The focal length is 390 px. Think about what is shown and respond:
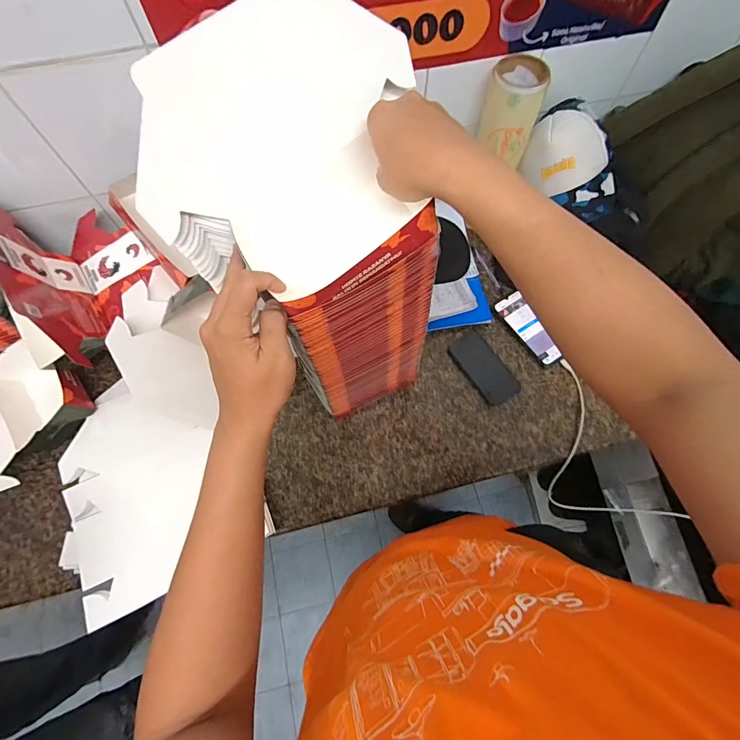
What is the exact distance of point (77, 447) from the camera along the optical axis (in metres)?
0.681

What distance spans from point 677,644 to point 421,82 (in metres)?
0.764

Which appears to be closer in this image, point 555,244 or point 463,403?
point 555,244

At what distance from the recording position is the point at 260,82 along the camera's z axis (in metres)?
0.329

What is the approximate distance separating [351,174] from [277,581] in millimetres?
1351

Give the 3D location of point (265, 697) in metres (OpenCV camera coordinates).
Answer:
(-0.304, 0.948, 1.124)

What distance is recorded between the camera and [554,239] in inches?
11.81

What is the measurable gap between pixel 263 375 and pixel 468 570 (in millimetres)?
270

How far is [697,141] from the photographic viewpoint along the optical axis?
2.096 feet

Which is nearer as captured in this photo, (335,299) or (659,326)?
(659,326)

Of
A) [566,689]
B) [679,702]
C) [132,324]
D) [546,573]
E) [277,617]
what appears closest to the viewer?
[679,702]

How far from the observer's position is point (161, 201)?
338 millimetres

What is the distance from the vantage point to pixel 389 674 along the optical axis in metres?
0.277

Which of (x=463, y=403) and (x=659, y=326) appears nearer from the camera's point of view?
(x=659, y=326)

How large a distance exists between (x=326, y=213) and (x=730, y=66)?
2.272 ft

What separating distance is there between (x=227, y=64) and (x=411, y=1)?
15.42 inches

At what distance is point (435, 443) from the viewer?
2.328 ft

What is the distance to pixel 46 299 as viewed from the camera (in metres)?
0.584

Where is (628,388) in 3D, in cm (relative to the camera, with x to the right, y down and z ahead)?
(21.0, 1.5, 31.5)

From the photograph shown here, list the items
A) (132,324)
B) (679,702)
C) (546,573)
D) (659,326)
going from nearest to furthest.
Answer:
1. (679,702)
2. (659,326)
3. (546,573)
4. (132,324)

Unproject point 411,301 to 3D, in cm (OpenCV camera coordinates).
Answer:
(5.1, -8.4, 47.3)

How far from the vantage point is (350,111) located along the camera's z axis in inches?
14.76

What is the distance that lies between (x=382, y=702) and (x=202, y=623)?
153 millimetres
